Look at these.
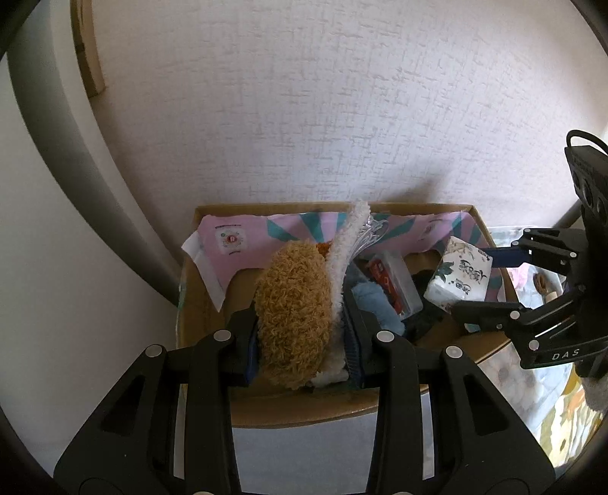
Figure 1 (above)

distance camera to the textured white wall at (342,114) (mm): 171
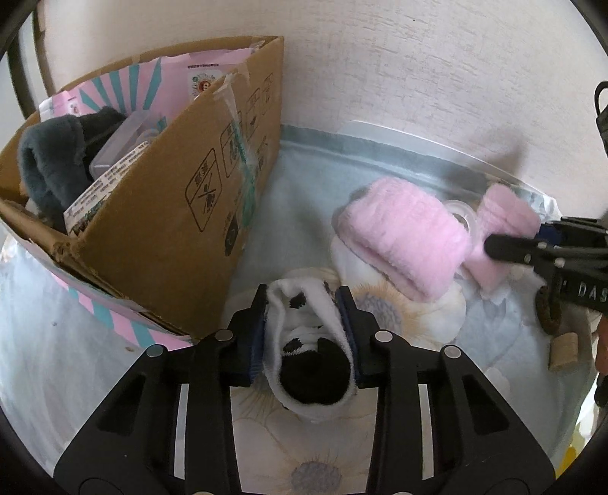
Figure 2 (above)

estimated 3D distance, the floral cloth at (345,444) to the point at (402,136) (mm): 262
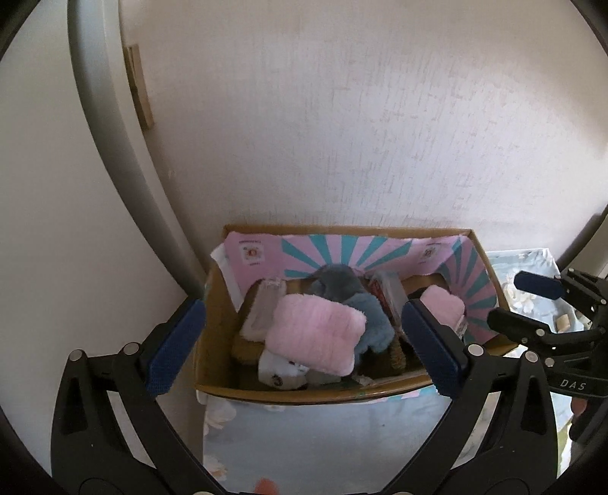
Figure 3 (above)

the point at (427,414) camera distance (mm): 262
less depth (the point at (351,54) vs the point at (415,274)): point at (351,54)
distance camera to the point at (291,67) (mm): 193
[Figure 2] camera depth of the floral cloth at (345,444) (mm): 106
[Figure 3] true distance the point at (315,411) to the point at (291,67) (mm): 440
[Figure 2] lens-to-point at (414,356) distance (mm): 67
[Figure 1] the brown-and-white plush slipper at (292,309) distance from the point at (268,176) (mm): 159
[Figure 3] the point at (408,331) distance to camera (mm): 96
